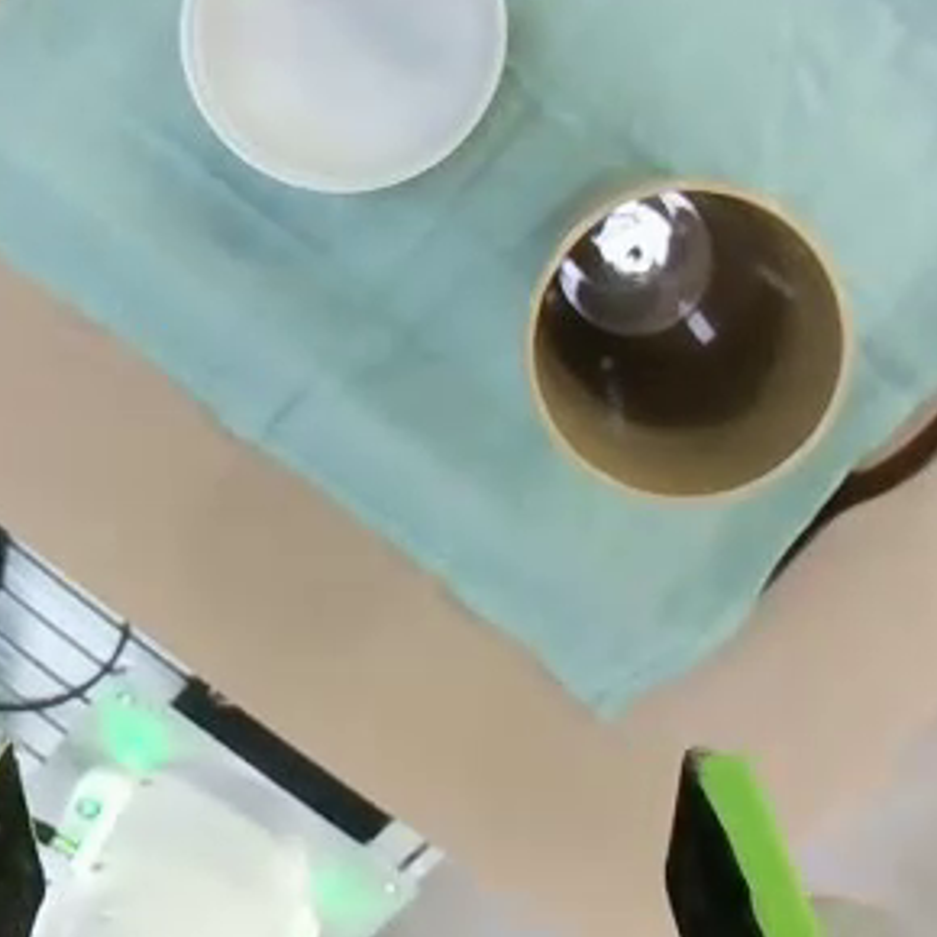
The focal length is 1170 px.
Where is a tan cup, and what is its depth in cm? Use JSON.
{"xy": [693, 344], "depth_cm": 42.8}
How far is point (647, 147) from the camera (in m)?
0.423
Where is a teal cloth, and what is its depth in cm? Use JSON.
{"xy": [764, 4], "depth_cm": 40.4}
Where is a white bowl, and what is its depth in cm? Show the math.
Position in the image: (340, 14)
Endpoints: (182, 32), (505, 32)
Span in the image = 505 - 182 = 323 px
Physical span ≈ 11.3 cm
Distance from the camera = focal length * physical span / span in the image = 1170 * 11.3 / 323 = 40.9 cm
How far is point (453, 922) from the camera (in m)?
1.560
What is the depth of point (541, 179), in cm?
43.5
